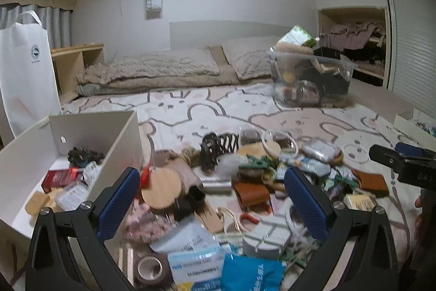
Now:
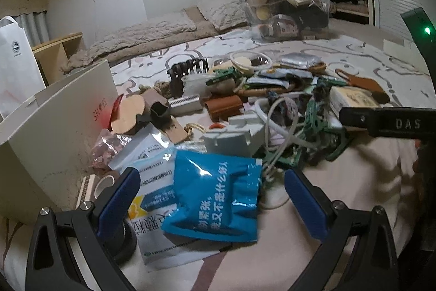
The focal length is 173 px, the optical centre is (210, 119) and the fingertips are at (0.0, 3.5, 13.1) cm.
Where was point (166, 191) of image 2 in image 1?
[214, 281]
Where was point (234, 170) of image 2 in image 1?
[267, 271]
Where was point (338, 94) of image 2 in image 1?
[349, 204]
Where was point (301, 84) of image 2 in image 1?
[320, 179]
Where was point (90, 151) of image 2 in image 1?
[123, 221]
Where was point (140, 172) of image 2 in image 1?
[191, 265]
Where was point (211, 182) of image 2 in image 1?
[252, 279]
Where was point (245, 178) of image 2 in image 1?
[273, 275]
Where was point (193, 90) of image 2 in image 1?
[225, 172]
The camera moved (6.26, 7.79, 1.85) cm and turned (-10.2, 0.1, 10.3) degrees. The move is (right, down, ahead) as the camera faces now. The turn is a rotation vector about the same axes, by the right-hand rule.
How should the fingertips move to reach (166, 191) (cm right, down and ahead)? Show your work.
Same point in image 1: (214, 281)
Lens distortion: too large to triangulate
Depth by eye: about 11.8 cm
Right of the camera: about -3.3 cm
Down from the camera: about 5.4 cm
Offset = (right, down, depth) - fingertips = (-3.3, 5.4, 11.8) - (0.0, 3.5, 13.1) = (-3.3, 1.9, -1.3) cm
Is that point where the fingertips would close? maybe
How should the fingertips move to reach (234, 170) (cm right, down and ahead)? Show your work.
Same point in image 1: (267, 271)
Lens distortion: too large to triangulate
Depth by eye: about 11.7 cm
Right of the camera: about 1.7 cm
Down from the camera: about 3.6 cm
Offset = (right, down, depth) - fingertips = (1.7, 3.6, 11.7) - (0.0, 3.5, 13.1) = (1.7, 0.1, -1.4) cm
Is that point where the fingertips would close? yes
